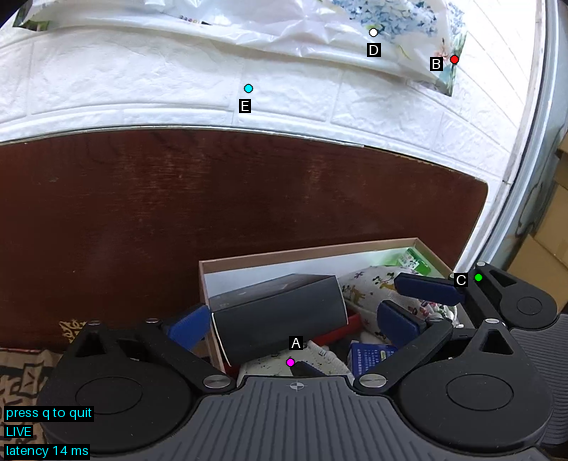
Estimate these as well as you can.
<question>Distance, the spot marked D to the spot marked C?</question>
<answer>9 in.</answer>
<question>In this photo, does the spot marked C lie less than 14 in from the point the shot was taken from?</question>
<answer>Yes.</answer>
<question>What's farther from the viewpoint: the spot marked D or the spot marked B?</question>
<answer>The spot marked B.</answer>
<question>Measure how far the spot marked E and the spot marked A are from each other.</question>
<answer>9 in.</answer>
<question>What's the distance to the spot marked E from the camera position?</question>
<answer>8 in.</answer>
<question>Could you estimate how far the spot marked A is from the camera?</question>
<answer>7 in.</answer>
